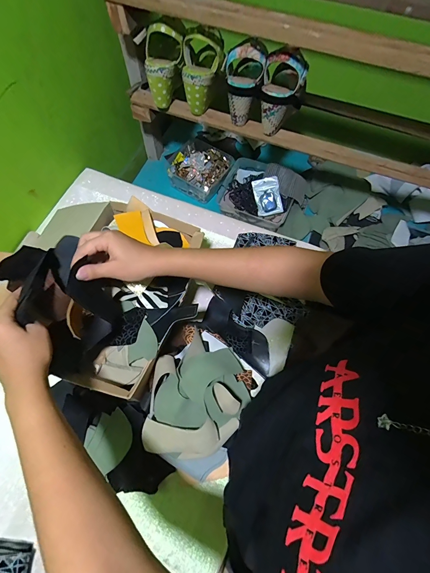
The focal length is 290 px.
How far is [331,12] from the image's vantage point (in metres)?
0.52

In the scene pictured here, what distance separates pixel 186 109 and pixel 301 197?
15.50 inches

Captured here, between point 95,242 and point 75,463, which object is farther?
point 95,242

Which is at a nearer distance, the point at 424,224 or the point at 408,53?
the point at 408,53

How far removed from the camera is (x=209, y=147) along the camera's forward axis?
0.86 m

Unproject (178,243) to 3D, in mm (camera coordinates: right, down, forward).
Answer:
(-70, -82, 549)

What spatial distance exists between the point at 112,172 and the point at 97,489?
2.474ft

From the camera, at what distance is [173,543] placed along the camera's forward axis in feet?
1.45

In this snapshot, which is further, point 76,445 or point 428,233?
point 428,233

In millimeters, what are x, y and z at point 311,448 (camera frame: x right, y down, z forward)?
(73, 121, 215)

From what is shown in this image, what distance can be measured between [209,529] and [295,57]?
0.81 metres

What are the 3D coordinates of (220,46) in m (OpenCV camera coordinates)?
(0.011, -0.462, 0.551)

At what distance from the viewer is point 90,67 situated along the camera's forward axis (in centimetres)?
61.4

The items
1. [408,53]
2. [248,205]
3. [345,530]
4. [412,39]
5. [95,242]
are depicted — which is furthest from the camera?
[248,205]

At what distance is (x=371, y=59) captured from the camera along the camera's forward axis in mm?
460

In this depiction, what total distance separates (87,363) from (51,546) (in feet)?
0.91

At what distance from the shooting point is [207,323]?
570 millimetres

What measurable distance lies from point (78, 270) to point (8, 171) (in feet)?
1.08

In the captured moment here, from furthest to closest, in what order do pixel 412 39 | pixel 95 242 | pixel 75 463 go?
pixel 412 39
pixel 95 242
pixel 75 463

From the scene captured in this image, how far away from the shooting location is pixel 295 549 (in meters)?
0.17

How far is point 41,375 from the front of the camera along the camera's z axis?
0.31m

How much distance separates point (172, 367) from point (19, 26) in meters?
0.60

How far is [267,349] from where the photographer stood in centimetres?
56.1
